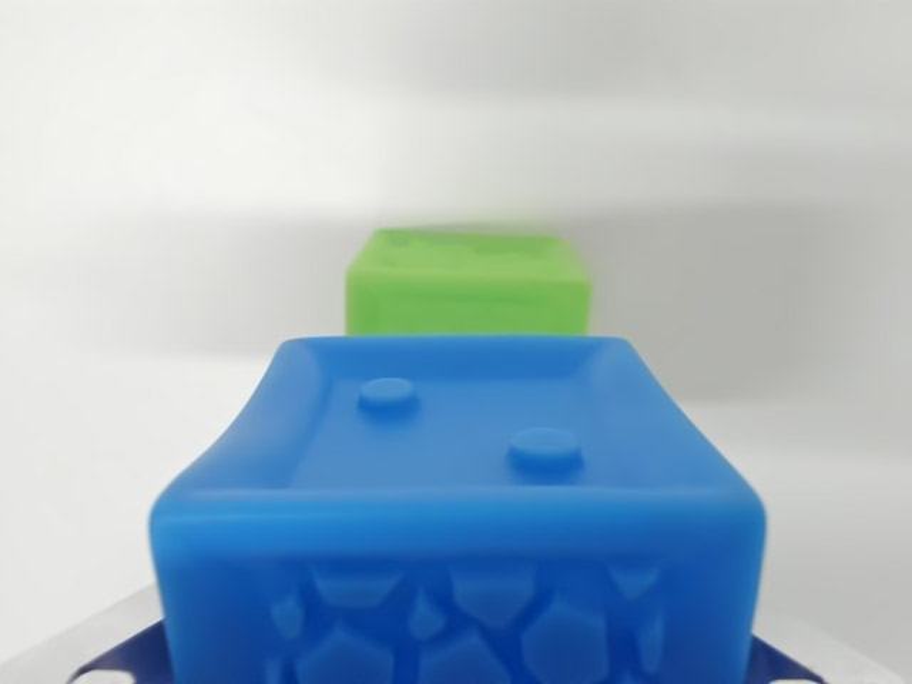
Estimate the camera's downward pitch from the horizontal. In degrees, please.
approximately 74 degrees
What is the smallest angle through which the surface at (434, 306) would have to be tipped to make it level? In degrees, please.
approximately 1 degree
